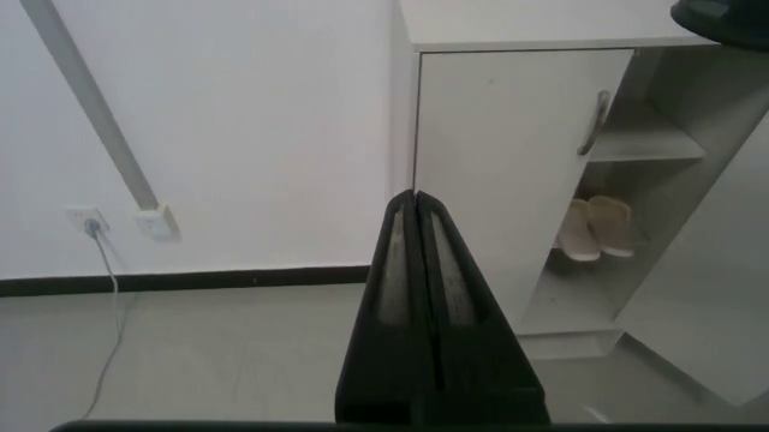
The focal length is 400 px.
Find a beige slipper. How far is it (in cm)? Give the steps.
Location: (609, 210)
Opposite edges: (590, 228), (629, 225)
Apparent span = sqrt((629 - 590)**2 + (228 - 225)**2) = 39 px
Actual span ~ 7.9 cm
Depth = focal length * actual span / apparent span = 400 * 7.9 / 39 = 81.0 cm
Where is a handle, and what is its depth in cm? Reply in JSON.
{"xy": [604, 95], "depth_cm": 45.2}
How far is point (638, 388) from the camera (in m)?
0.907
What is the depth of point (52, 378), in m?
0.928
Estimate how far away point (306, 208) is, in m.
0.913
